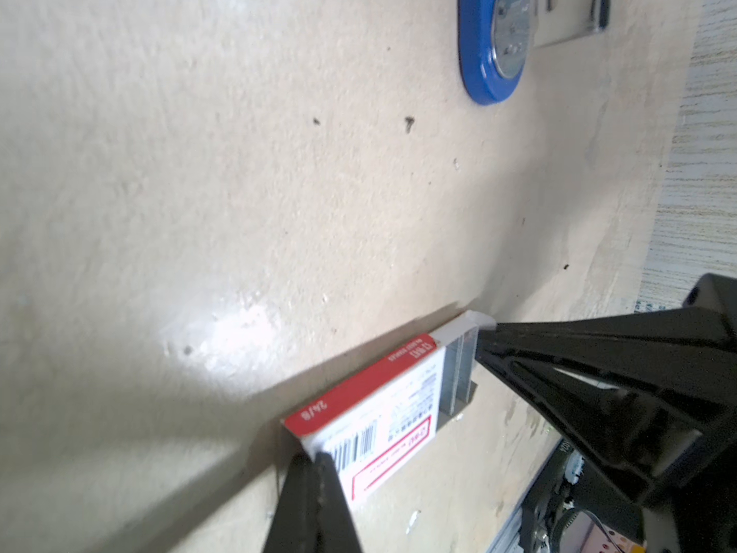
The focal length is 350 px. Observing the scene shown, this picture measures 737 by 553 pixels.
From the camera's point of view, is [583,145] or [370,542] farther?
[583,145]

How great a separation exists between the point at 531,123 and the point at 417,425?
0.142 metres

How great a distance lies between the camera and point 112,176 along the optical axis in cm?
5.6

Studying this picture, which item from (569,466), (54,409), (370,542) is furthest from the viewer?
(569,466)

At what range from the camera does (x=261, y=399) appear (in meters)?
0.091

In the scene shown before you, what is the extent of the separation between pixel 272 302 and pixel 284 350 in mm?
14

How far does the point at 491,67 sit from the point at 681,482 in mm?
153

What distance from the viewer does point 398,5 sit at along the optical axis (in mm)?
100

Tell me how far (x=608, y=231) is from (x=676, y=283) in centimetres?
32.1

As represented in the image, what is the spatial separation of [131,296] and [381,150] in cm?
7.7

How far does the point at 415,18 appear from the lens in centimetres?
10.6

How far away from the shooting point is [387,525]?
15.8 centimetres

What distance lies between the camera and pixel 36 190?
48 mm

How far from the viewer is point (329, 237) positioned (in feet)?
0.319

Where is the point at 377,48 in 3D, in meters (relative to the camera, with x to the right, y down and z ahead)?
(0.001, -0.059, 0.097)

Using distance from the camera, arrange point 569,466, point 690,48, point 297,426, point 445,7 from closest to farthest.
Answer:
point 297,426 → point 445,7 → point 569,466 → point 690,48

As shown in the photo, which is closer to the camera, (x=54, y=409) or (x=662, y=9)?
(x=54, y=409)

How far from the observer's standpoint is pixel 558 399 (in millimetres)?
171

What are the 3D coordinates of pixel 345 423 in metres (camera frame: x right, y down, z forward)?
(-0.007, 0.039, 0.100)

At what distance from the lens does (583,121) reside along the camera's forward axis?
0.235 m

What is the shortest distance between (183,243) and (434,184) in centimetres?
9.1

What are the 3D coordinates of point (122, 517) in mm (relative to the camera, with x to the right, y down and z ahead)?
(-54, 50, 69)
